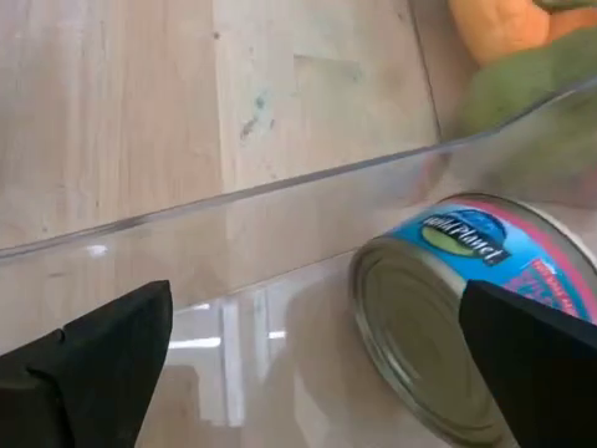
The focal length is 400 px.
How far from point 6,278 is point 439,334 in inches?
6.39

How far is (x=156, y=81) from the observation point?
0.205 metres

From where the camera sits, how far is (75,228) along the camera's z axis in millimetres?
165

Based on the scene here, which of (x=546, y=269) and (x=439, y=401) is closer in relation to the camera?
(x=546, y=269)

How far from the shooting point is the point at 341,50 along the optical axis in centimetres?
25.8

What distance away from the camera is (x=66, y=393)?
0.059m

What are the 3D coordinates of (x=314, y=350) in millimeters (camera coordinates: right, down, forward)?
(7, 56, 179)

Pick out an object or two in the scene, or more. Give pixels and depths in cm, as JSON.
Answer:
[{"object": "can", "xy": [423, 317], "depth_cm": 14.0}]

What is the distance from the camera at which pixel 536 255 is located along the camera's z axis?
0.406 ft

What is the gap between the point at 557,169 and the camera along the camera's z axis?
0.228 m

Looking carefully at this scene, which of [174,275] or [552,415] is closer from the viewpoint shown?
[552,415]

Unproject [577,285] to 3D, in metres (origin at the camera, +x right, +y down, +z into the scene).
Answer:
(0.081, 0.018, 0.121)

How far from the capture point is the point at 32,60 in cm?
18.7

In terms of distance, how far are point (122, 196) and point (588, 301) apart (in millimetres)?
177

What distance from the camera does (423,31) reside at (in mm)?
290

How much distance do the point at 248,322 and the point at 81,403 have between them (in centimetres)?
11.2

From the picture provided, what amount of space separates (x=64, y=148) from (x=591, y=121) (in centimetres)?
25.4
